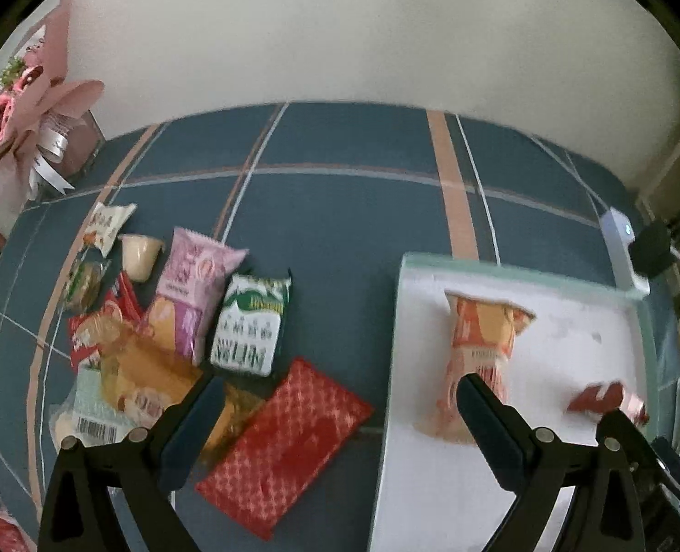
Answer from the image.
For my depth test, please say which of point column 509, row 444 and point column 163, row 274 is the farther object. Between point column 509, row 444 and point column 163, row 274, the greater distance from the camera belongs to point column 163, row 274.
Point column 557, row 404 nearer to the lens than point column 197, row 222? Yes
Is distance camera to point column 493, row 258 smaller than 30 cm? Yes
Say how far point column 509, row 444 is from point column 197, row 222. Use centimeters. As the crow flies, point column 509, row 444 to point column 197, row 222 is 27.5 cm.
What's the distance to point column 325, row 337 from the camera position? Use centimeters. The image puts point column 325, row 337 at a depth of 19.0 cm.
